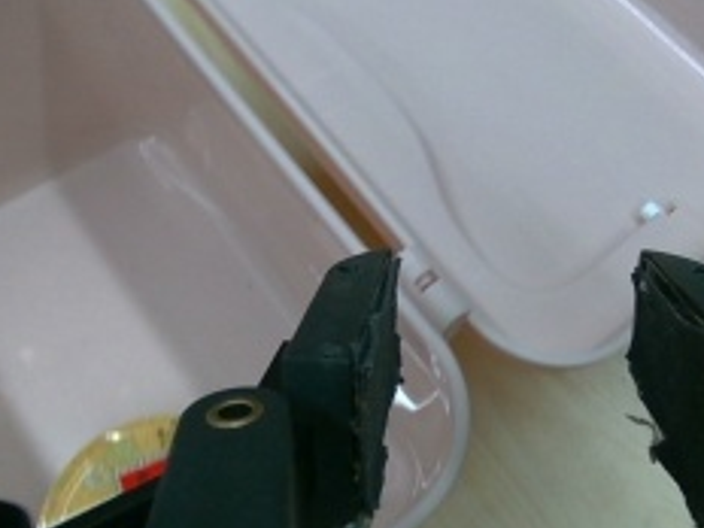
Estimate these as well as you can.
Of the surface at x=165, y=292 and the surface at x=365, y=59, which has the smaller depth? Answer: The surface at x=365, y=59.
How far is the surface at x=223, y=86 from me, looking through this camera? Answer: 168 mm.
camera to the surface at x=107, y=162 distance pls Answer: 310 mm.
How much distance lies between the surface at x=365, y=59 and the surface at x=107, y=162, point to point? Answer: 150 mm.
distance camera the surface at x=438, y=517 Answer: 243 mm.
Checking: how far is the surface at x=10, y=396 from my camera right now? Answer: 273 mm.
